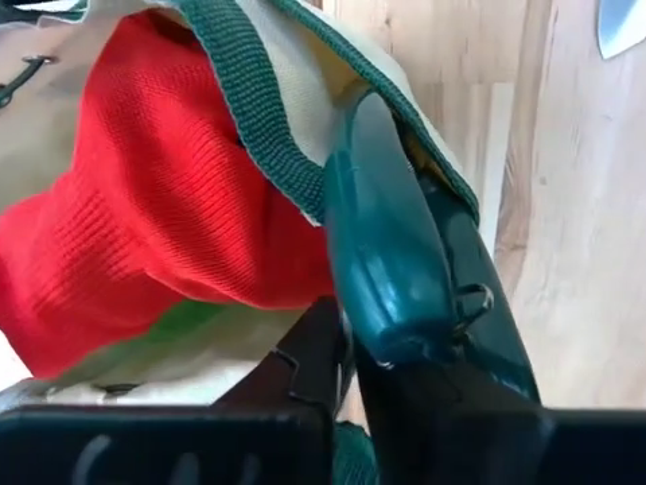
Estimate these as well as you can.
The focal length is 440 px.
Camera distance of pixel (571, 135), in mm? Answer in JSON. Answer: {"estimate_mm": 205}
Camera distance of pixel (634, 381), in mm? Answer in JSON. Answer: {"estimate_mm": 250}
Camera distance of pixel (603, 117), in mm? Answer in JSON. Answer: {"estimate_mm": 199}
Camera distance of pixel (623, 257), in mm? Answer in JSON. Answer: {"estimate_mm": 223}
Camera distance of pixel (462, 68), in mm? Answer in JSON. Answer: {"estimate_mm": 204}
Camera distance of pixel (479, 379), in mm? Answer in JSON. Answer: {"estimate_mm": 66}
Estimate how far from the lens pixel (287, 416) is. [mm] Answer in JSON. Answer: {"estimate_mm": 34}
